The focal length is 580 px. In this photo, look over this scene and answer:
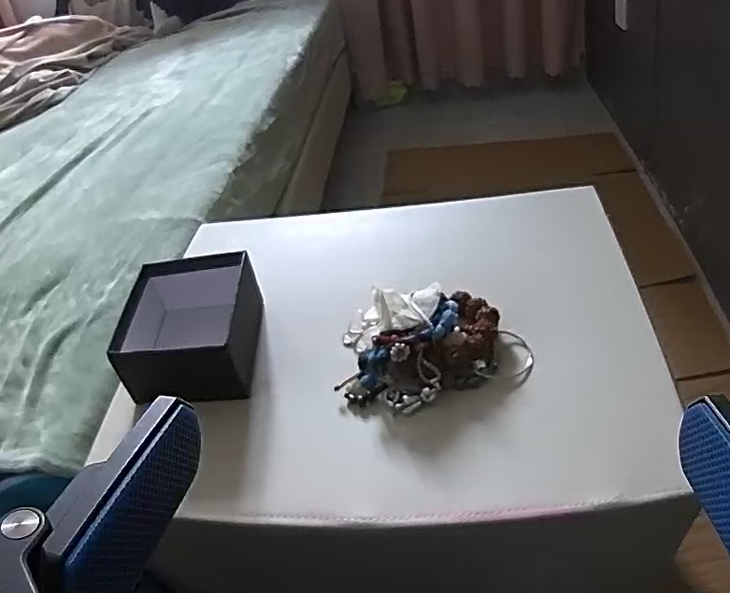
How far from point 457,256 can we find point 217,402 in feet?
0.816

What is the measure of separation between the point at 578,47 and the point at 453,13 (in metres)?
0.456

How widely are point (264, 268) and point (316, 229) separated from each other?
0.074m

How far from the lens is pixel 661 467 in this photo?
0.311 m

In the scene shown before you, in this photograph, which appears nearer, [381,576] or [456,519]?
[456,519]

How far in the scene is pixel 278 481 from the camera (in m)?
0.371

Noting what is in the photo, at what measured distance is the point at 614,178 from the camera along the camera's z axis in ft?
4.419

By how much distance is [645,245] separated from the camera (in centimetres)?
113.7

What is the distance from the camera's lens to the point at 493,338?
415 millimetres

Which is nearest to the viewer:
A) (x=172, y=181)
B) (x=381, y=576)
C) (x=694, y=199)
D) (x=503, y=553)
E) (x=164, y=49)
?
(x=503, y=553)

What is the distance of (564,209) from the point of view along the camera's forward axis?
21.22 inches

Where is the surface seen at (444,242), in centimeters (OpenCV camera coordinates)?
(7.5, -5.1, 54.1)

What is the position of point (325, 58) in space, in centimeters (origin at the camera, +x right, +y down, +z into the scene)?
(-11.3, -61.3, 140.4)

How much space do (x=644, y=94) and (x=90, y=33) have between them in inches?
67.24

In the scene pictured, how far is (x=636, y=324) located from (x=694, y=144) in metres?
0.825

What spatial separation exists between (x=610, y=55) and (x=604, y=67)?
0.342 feet

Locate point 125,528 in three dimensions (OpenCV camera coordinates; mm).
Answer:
(-40, 39, 84)

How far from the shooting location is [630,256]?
111.9 centimetres

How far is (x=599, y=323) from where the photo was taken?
1.371ft

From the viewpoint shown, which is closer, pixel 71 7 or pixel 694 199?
pixel 694 199

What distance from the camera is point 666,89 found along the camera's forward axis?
110.8 cm

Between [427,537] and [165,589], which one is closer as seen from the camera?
[427,537]

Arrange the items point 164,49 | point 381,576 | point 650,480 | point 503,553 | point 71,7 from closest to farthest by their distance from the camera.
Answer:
point 650,480
point 503,553
point 381,576
point 164,49
point 71,7
